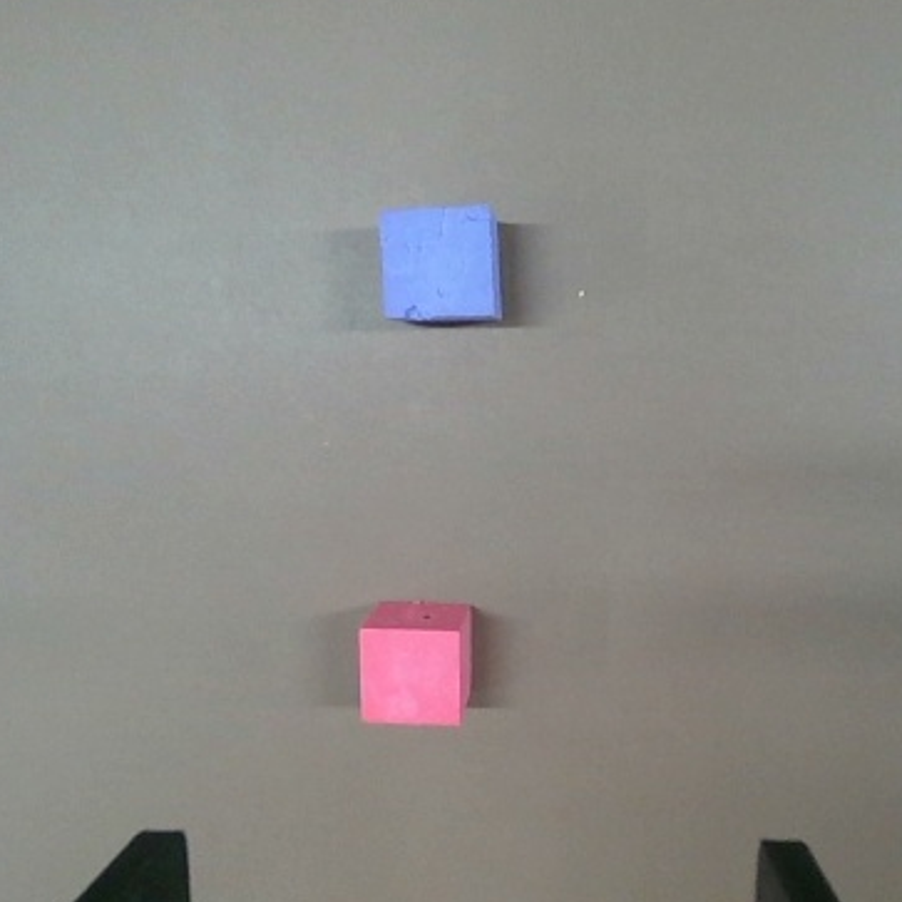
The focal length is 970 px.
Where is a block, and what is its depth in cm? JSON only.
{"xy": [413, 642], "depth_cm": 56.6}
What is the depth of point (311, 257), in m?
0.58
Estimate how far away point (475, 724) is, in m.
0.63
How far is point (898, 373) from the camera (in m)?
0.58
